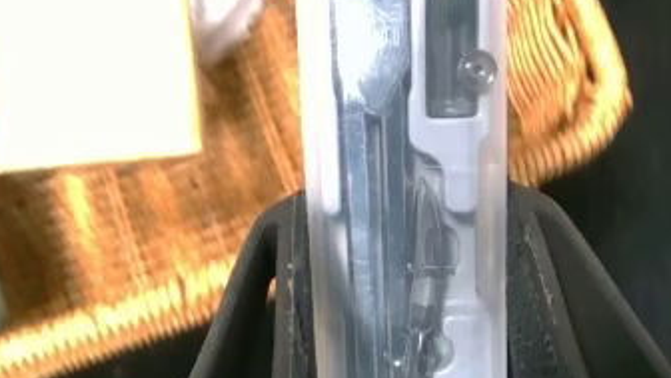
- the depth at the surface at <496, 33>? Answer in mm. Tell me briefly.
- About 109 mm from the camera.
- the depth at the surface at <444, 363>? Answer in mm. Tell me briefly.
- About 113 mm from the camera.
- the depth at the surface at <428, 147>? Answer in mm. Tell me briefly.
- About 109 mm from the camera.
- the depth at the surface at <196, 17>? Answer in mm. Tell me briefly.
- About 215 mm from the camera.
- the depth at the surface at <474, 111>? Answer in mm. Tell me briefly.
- About 109 mm from the camera.
